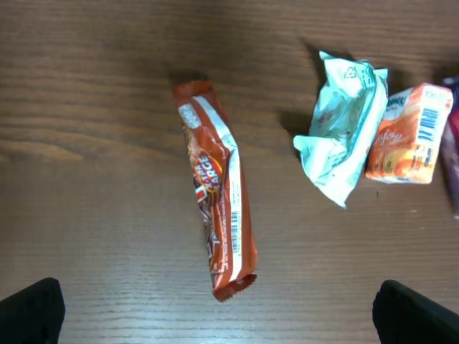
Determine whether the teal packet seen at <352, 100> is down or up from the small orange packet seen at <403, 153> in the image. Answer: Up
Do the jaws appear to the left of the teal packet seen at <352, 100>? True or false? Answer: True
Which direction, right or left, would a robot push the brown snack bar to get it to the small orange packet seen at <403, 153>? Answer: Right
